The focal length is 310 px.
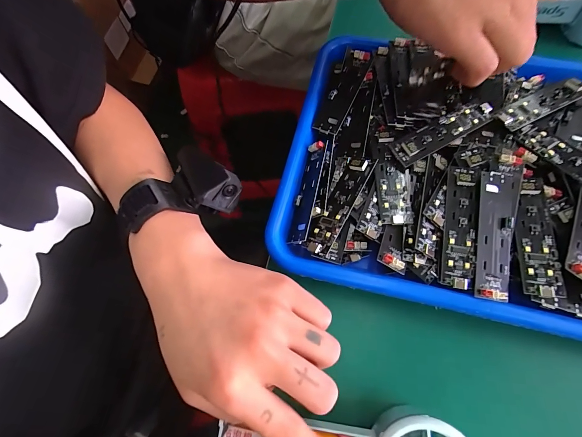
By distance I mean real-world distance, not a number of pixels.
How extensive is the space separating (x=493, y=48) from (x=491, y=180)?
0.09 metres

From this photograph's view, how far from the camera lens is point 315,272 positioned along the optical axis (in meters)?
0.23

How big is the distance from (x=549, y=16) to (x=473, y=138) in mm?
206

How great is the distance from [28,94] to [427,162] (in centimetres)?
29.7

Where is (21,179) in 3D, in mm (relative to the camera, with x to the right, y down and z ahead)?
(-188, -27, 219)

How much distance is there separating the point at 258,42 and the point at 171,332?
1.533ft

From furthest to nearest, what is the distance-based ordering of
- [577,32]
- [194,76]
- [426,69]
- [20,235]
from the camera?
1. [194,76]
2. [577,32]
3. [426,69]
4. [20,235]

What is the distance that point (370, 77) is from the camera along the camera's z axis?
297 millimetres

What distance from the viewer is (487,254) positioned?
0.22 meters

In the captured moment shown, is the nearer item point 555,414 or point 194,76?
point 555,414

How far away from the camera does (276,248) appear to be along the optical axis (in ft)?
0.79

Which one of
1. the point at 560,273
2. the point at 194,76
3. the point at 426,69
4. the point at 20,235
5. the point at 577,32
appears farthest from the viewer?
the point at 194,76

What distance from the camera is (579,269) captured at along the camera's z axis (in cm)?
20.3

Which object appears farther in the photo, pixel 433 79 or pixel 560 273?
pixel 433 79

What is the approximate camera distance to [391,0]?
0.776ft

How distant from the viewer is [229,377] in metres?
0.16

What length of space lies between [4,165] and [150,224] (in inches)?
3.95

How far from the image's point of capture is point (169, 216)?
228mm

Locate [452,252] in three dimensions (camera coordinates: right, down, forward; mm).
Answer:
(117, 25, 227)

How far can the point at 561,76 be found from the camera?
0.29 metres

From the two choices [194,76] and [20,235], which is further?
[194,76]

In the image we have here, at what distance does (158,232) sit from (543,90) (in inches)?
13.59

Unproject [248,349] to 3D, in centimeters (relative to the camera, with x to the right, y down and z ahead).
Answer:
(-2.2, 7.0, 16.7)
